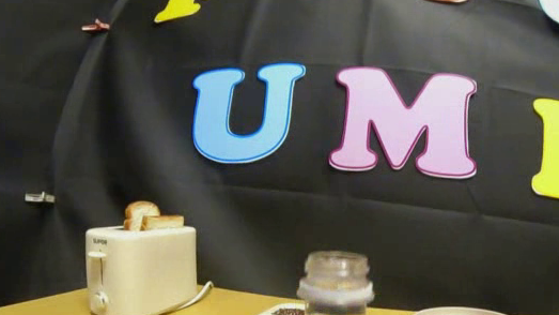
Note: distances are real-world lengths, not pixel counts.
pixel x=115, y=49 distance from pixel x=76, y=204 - 63.2 centimeters
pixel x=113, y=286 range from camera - 46.8 centimeters
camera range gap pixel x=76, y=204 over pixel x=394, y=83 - 19.1 centimeters
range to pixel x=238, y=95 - 92.1 centimeters
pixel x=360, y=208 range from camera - 75.1 centimeters
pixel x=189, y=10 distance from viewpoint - 108.9 centimeters
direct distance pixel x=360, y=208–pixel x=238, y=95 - 46.2 centimeters
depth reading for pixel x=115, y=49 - 115.1 centimeters
